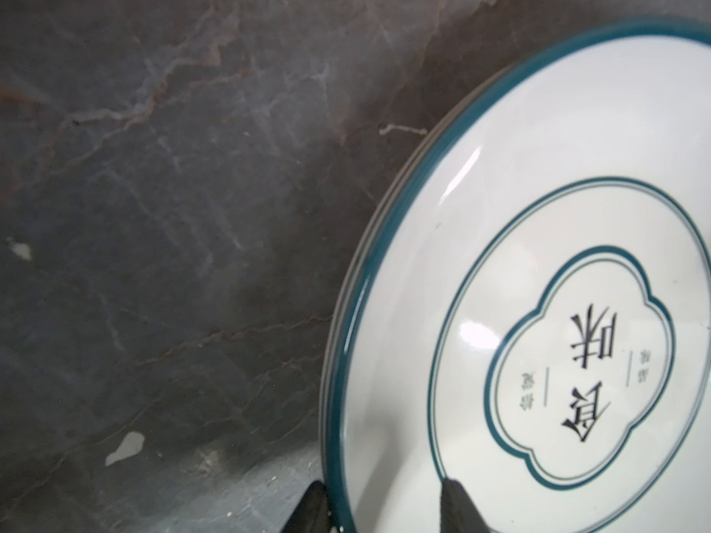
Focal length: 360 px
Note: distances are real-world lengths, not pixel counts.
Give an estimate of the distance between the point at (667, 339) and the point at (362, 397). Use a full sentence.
The estimated distance from the point at (362, 397) to the point at (667, 339) is 12.4 centimetres.

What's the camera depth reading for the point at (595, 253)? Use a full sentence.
The picture puts the point at (595, 253) at a depth of 11.4 centimetres.

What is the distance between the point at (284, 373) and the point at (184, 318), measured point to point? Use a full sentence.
Between the point at (284, 373) and the point at (184, 318), the distance is 3.2 centimetres.

